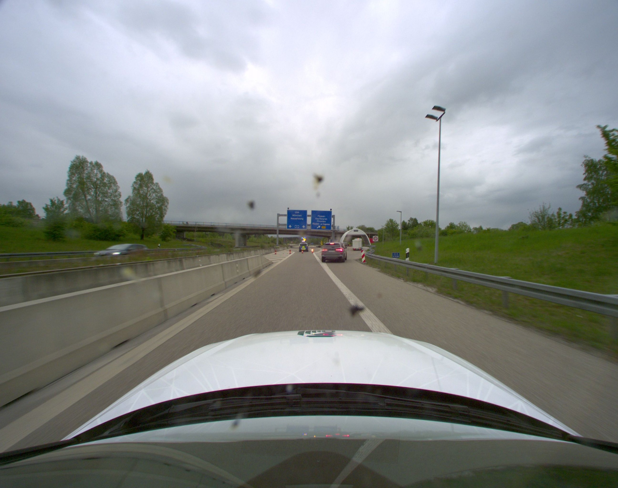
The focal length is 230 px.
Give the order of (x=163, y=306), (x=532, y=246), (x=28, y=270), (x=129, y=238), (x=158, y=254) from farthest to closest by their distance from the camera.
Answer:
(x=129, y=238)
(x=532, y=246)
(x=158, y=254)
(x=28, y=270)
(x=163, y=306)

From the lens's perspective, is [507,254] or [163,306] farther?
[507,254]

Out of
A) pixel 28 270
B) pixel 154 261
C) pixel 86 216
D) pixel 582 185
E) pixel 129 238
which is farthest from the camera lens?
pixel 129 238

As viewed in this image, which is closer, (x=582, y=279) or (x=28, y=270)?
(x=28, y=270)

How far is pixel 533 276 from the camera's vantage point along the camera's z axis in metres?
8.99

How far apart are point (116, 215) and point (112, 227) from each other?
4773mm

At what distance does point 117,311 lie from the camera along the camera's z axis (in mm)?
3595

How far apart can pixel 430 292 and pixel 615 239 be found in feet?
38.3

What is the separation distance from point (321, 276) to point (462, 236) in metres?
25.6

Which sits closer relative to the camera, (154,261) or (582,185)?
(154,261)

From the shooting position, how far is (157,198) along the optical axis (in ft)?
161

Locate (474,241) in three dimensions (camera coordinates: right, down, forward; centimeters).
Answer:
(1534, -12, 2204)

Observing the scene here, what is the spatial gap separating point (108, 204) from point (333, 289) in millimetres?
49702

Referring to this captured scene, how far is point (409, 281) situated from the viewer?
374 inches

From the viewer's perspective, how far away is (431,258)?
59.7ft

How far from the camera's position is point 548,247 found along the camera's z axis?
1285 centimetres

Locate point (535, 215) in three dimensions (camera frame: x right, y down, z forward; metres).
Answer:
(25.14, -3.03, 26.17)

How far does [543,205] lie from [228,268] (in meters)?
33.1

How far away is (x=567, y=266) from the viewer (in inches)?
370

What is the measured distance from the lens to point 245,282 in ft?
31.4

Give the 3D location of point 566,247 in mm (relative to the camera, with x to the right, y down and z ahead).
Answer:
(13435, 239, 12258)

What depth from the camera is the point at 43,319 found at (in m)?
2.61

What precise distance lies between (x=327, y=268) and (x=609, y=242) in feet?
45.8
